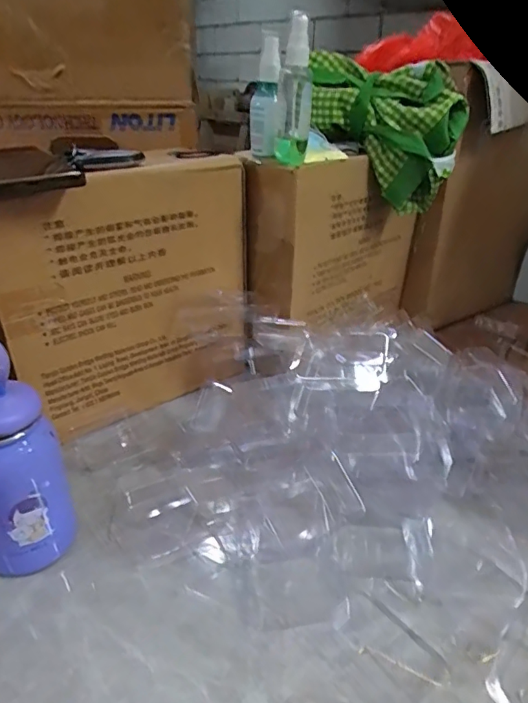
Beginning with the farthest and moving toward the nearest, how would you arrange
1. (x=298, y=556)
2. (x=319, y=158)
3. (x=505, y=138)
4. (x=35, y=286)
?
(x=505, y=138) → (x=319, y=158) → (x=35, y=286) → (x=298, y=556)

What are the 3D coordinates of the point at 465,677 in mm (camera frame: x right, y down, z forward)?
(139, 225, 342)

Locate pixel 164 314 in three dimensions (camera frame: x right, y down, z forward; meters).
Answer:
(-0.115, -0.043, 0.568)

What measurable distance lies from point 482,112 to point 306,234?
320 mm

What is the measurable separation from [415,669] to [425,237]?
0.580 m

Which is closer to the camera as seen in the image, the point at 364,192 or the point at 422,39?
the point at 364,192

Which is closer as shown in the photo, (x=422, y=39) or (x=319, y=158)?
(x=319, y=158)

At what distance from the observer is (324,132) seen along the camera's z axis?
62.2 centimetres

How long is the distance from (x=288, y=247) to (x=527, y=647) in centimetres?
42.7

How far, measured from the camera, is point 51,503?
0.402 metres

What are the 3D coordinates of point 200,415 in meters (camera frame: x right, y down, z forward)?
(-0.071, 0.071, 0.550)

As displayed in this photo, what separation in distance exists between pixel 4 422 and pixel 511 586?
1.335 feet

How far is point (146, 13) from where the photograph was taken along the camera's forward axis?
2.315 ft

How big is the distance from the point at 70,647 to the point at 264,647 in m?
0.139

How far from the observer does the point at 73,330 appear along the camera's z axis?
1.658ft

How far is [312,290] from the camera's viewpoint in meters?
0.619

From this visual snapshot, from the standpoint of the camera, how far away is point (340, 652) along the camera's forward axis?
0.352 metres

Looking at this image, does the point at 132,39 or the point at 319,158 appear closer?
the point at 319,158

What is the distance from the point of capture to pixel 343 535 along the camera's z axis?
17.06 inches

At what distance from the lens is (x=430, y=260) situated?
0.759 meters

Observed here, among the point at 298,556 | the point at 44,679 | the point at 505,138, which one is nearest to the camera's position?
the point at 44,679

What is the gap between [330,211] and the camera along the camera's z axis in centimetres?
58.7

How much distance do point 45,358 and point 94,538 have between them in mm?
184
